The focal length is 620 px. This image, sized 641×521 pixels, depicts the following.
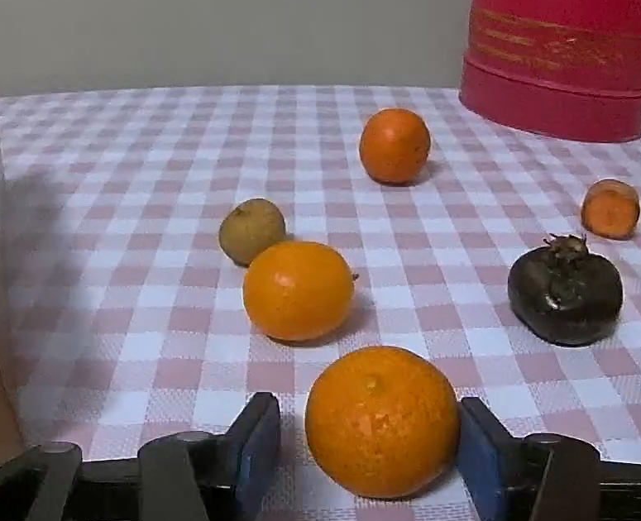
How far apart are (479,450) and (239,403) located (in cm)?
8.0

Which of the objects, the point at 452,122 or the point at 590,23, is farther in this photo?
the point at 452,122

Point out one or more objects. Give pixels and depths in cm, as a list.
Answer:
- orange (382, 419): 13.6 cm
- small brown fruit (251, 229): 23.7 cm

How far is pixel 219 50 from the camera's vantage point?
508 millimetres

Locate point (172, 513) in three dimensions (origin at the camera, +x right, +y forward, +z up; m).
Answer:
(-0.021, 0.079, -0.035)

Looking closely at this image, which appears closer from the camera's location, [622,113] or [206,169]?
[206,169]

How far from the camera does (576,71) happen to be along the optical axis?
1.229 ft

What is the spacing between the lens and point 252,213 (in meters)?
0.240

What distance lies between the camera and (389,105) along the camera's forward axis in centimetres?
44.4

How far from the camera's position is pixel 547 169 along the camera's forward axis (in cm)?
34.3

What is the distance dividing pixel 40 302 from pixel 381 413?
0.149 meters

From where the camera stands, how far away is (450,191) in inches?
12.32

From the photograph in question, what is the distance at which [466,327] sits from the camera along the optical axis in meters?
0.213

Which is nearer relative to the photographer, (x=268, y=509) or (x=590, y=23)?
(x=268, y=509)

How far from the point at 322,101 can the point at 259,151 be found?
0.371ft

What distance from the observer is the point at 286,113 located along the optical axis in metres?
0.420

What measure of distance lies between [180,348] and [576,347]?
0.135 m

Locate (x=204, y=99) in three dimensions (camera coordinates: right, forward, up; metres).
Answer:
(-0.088, 0.450, 0.120)
